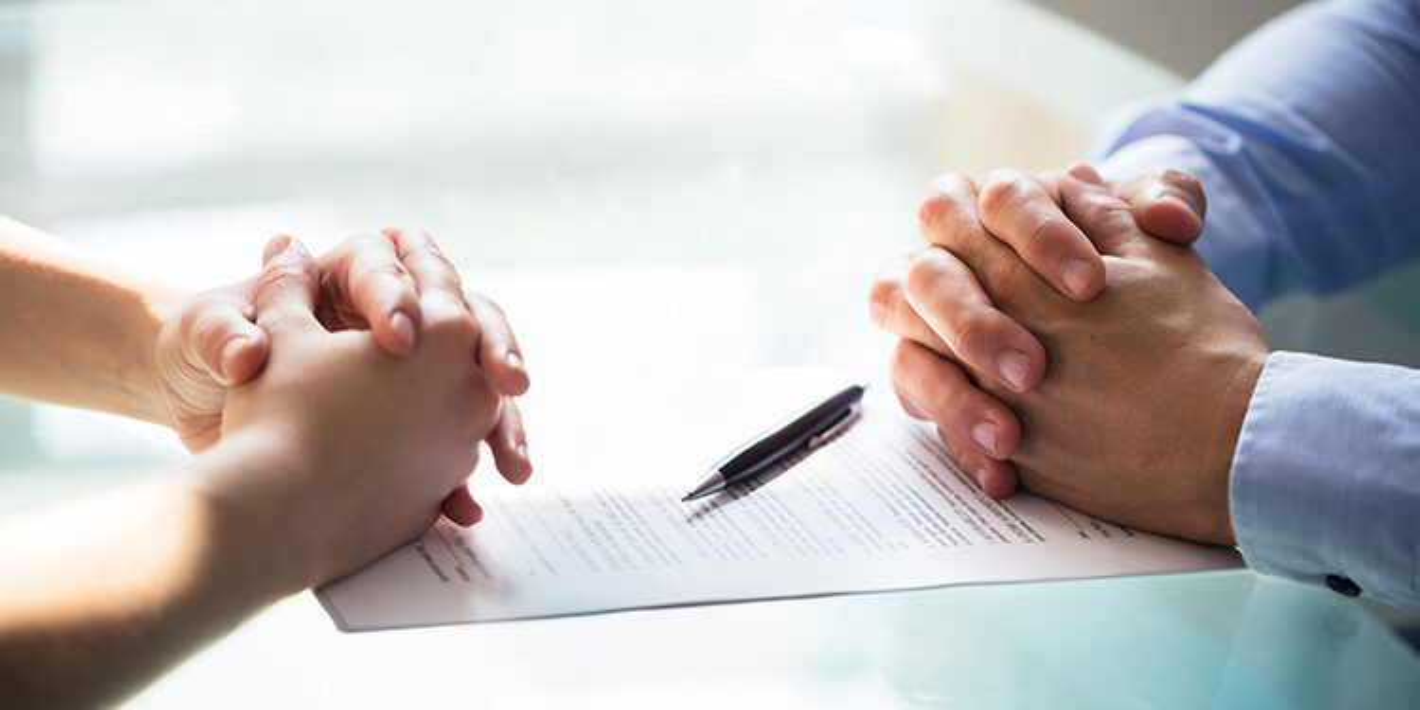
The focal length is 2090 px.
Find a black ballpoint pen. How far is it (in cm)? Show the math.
Location: (782, 442)
Endpoints: (682, 498), (862, 396)
Size in pixels = √((862 − 682)² + (498 − 396)²) = 207 px
True size ≈ 7.1 cm
Distance from the camera = focal length × true size / size in pixels = 2090 × 7.1 / 207 = 71.7 cm
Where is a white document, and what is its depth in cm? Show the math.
Location: (743, 531)
Endpoints: (319, 591), (1235, 553)
Size in pixels = √((1235 − 319)² + (591 − 553)²) = 917 px
True size ≈ 28.9 cm
Distance from the camera = focal length × true size / size in pixels = 2090 × 28.9 / 917 = 65.9 cm
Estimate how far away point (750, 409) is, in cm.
74.7
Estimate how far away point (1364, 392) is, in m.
0.661
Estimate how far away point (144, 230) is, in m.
0.907
